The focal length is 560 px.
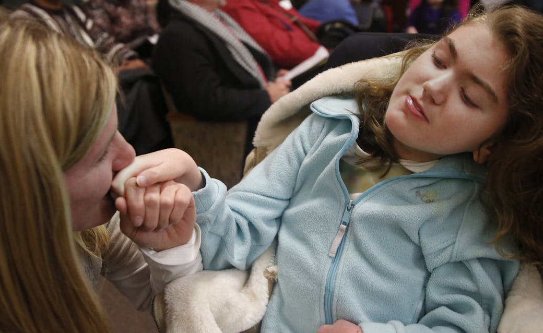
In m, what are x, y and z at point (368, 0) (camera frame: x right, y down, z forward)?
(0.96, -1.65, 5.58)

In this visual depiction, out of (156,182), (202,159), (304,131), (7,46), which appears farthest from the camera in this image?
(202,159)

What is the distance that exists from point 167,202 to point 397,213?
0.37 metres

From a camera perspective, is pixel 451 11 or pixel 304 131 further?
pixel 451 11

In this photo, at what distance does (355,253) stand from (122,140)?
0.42 metres

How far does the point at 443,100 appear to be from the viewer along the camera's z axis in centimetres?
86

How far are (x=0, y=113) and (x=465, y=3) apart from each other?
12.8 ft

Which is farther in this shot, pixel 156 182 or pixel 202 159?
pixel 202 159

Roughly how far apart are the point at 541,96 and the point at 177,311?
2.09ft

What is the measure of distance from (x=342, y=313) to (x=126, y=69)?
1.80 metres

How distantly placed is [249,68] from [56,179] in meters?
1.90

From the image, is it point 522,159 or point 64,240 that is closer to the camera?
point 64,240

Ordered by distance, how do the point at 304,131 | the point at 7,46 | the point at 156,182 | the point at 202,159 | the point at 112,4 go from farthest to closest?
the point at 112,4, the point at 202,159, the point at 304,131, the point at 156,182, the point at 7,46

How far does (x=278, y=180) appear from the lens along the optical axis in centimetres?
101

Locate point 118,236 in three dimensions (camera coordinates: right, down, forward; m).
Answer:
(-0.26, 0.12, 0.95)

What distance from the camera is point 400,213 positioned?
2.97 ft

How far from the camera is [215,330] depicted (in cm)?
85

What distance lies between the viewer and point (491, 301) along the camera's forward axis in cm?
86

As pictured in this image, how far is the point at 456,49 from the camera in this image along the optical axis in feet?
2.86

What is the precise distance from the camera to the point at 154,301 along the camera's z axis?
0.91 metres

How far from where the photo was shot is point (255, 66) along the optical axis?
2488 mm

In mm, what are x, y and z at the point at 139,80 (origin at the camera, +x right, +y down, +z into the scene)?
(-572, -374, 2381)

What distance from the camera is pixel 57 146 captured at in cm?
60
